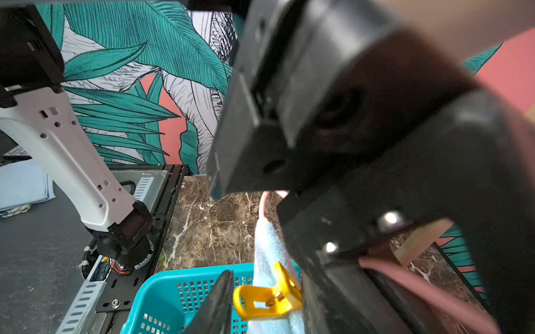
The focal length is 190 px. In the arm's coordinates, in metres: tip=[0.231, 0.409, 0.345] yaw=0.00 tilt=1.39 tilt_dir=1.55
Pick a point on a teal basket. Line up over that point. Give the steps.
Teal basket: at (171, 295)
Spot straight below the gripper: (266, 278)
Offset right in the picture ≈ -0.125 m
Offset up in the picture ≈ 0.087 m, after correcting for the viewing angle (in raw pixels, the point is below the landing spot)
Picture right, in the arm's axes = (cos(yaw), sin(yaw)) = (cos(0.00), sin(0.00)) = (1.000, 0.000)
Picture up, in the arm's axes = (-sin(yaw), cos(yaw)) = (0.000, 1.000)
Move = offset right × picture right + offset up × picture up = -0.125 × (1.000, 0.000) + 0.087 × (0.000, 1.000) = (-0.125, 0.087) m
Target = tip + move = (0.231, 0.409) + (-0.125, 0.087) = (0.106, 0.496) m
Distance to move = √((-0.125)² + 0.087²) = 0.152 m
Lined up before the move (within 0.02 m)? 0.152 ≥ 0.02, so no
